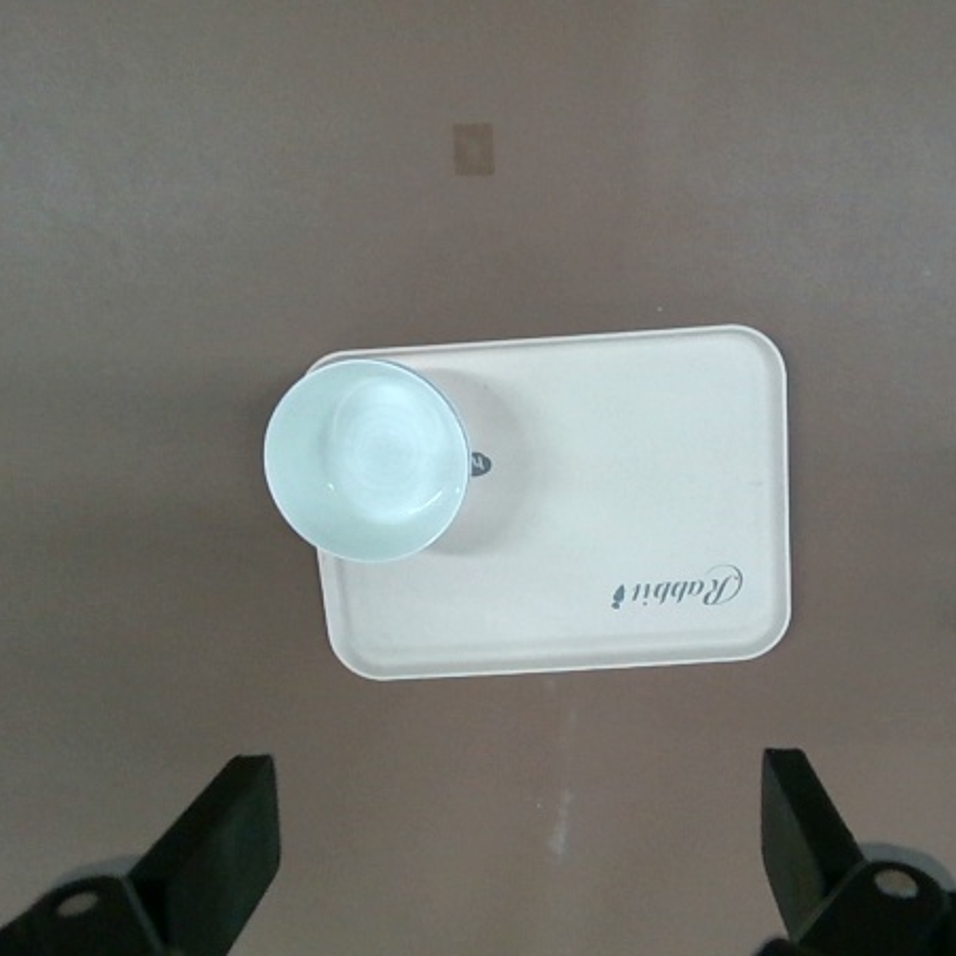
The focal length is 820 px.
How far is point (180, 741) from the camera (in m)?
0.575
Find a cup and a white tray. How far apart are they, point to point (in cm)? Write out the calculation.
Cup: pixel (369, 460), depth ≈ 52.1 cm
White tray: pixel (622, 534), depth ≈ 54.0 cm
Difference in the image plane ≈ 16.9 cm
Depth difference = 54.0 − 52.1 = 1.9 cm
Distance = √(difference in the image plane² + depth difference²) = √(16.9² + 1.9²) = 17.0 cm
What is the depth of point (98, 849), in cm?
59.0
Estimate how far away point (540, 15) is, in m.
0.484
